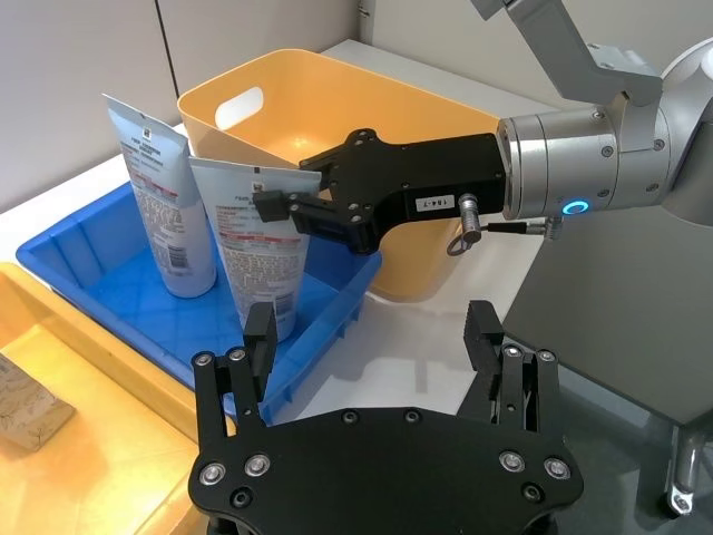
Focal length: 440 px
Query: Give the pixel coordinates of a squeeze tube.
Result: (259, 239)
